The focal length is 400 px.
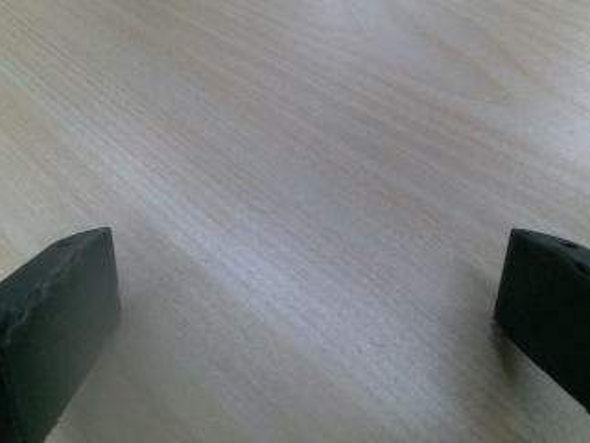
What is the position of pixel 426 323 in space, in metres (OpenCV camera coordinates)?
(0.037, 0.029, 0.116)

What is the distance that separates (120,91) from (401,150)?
4.18 inches

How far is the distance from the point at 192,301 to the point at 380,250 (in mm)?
59

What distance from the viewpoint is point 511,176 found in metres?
0.145

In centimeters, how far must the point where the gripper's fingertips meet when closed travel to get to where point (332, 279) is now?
1.6

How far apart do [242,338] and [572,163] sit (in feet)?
0.437

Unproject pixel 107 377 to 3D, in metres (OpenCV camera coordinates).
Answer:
(-0.048, 0.040, 0.100)

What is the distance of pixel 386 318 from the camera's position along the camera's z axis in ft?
0.378

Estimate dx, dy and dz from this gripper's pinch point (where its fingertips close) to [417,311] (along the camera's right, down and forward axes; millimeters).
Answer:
(33, 19, 5)

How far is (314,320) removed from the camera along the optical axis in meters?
0.113

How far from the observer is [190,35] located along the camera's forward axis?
0.165 metres

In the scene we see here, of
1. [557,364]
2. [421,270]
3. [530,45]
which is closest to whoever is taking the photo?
[557,364]

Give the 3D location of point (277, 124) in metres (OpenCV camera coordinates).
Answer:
(-0.007, -0.035, 0.147)

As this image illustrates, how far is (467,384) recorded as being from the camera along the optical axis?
0.108 meters

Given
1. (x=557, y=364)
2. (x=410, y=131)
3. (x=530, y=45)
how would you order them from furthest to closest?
(x=530, y=45) → (x=410, y=131) → (x=557, y=364)

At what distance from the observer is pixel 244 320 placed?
0.111m

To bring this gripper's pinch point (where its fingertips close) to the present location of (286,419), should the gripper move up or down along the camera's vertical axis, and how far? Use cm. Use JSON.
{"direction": "down", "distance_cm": 4.3}

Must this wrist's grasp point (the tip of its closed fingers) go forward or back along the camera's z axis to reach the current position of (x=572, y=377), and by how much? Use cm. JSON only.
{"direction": "back", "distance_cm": 3.5}

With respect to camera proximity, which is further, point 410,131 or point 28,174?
point 410,131

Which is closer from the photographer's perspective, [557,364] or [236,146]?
[557,364]

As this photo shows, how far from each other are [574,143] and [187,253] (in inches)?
5.80

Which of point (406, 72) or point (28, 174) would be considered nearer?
point (28, 174)

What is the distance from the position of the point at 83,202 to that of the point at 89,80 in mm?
55

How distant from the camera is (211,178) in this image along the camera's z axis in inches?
5.21

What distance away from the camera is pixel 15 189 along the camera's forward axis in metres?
0.123

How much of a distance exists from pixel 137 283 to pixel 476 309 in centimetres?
9.8

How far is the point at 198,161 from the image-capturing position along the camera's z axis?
0.135m
